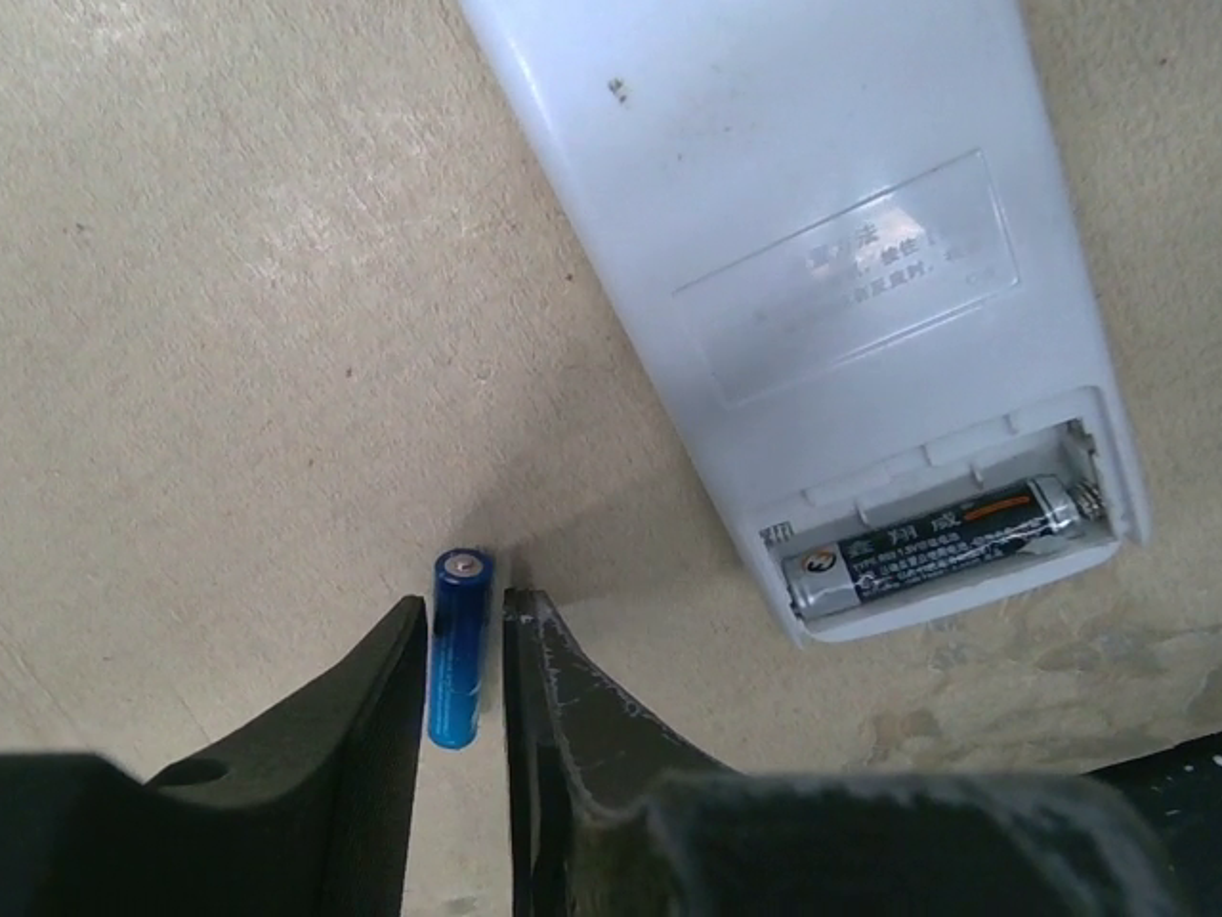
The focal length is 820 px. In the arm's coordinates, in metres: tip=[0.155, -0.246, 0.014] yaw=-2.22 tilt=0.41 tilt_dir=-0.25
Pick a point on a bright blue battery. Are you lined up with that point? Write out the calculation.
Bright blue battery: pixel (459, 625)
Going straight down, the gripper lands at: (476, 600)
Gap right in the image: about -0.003 m
Gap up in the image: about -0.003 m
Image right, in the arm's axes = (cos(yaw), sin(yaw)) = (cos(-2.22), sin(-2.22)) = (-0.605, -0.797)
Image up, in the arm's axes = (-sin(yaw), cos(yaw)) = (0.797, -0.605)
Move = gap right * image right + gap up * image up = -0.003 * (-0.605, -0.797) + (-0.003) * (0.797, -0.605) = (-0.001, 0.004) m
Target = tip + move = (0.155, -0.246) + (-0.001, 0.004) = (0.154, -0.242) m
Length of the move = sqrt((-0.001)^2 + 0.004^2) = 0.004 m
Lined up (within 0.02 m)? 0.004 < 0.02, so yes
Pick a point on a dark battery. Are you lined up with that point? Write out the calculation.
Dark battery: pixel (955, 539)
Going straight down, the gripper lands at: (476, 600)
Gap right in the image: about 0.074 m
Gap up in the image: about 0.025 m
Image right, in the arm's axes = (cos(yaw), sin(yaw)) = (cos(-2.22), sin(-2.22)) = (-0.605, -0.797)
Image up, in the arm's axes = (-sin(yaw), cos(yaw)) = (0.797, -0.605)
Move = gap right * image right + gap up * image up = 0.074 * (-0.605, -0.797) + 0.025 * (0.797, -0.605) = (-0.025, -0.074) m
Target = tip + move = (0.155, -0.246) + (-0.025, -0.074) = (0.130, -0.320) m
Length of the move = sqrt((-0.025)^2 + (-0.074)^2) = 0.078 m
Lined up (within 0.02 m)? 0.078 >= 0.02, so no
